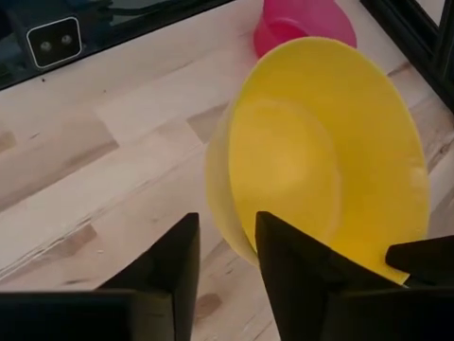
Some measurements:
Distance of the glossy yellow bowl at (315,160) from the lens? Answer in inches. Leave out the unit.
Answer: 7
Sideways move to line up with the glossy yellow bowl at (315,160), please. Answer in inches. Leave out the unit. Positive means left.
Answer: -2
